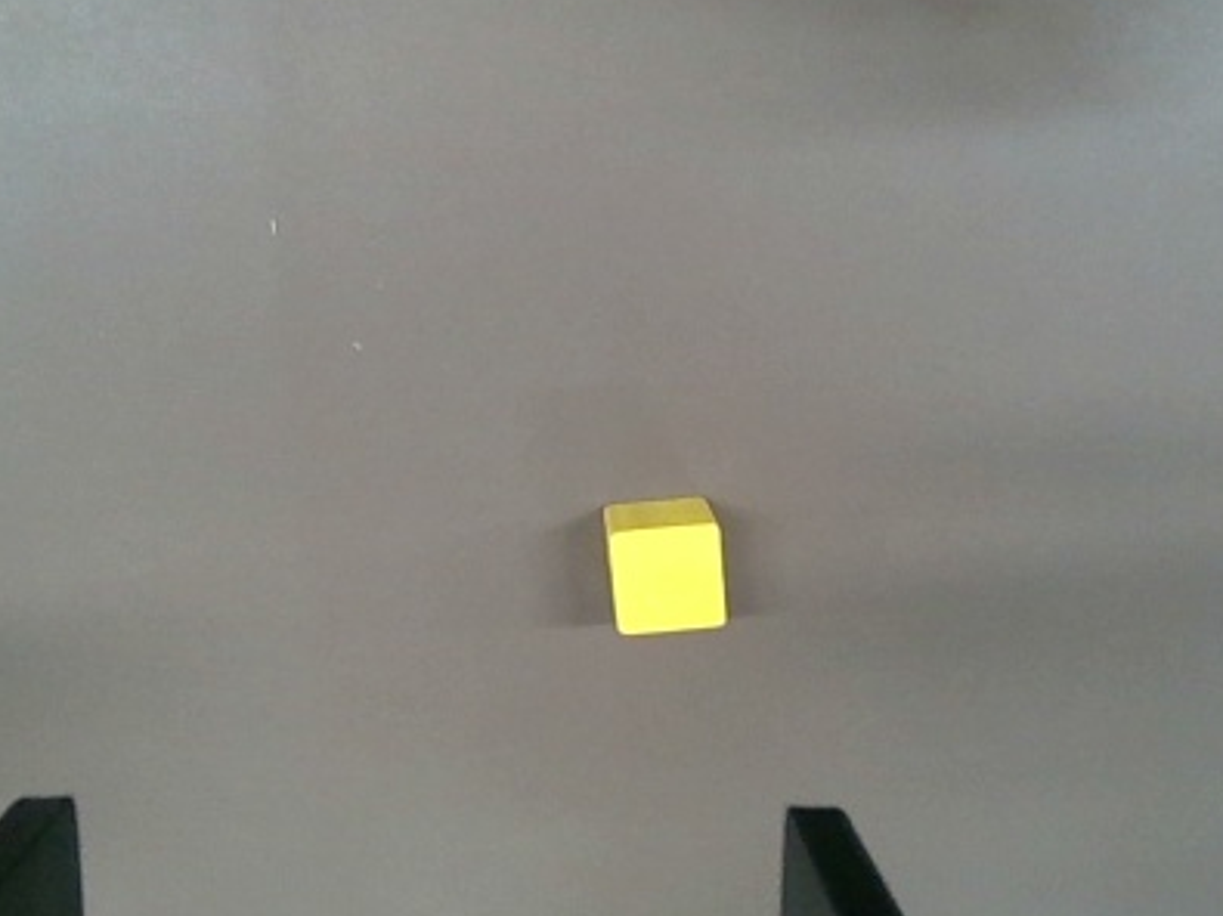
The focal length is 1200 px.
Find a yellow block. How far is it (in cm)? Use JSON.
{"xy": [670, 583], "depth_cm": 54.0}
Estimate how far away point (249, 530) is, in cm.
59.2
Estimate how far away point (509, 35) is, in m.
0.55
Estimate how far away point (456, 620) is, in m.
0.60
